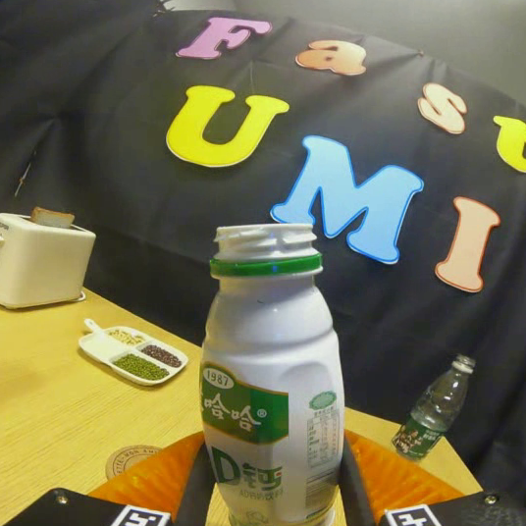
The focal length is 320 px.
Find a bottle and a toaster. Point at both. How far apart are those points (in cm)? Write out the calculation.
Bottle: at (270, 372), depth ≈ 9.9 cm
Toaster: at (34, 264), depth ≈ 56.5 cm
Gap across the image ≈ 56.6 cm
Depth gap = 56.5 − 9.9 = 46.6 cm
Total distance = √(gap across the image² + depth gap²) = √(56.6² + 46.6²) = 73.3 cm
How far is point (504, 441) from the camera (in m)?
0.65
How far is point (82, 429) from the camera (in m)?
0.31
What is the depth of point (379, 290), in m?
0.81
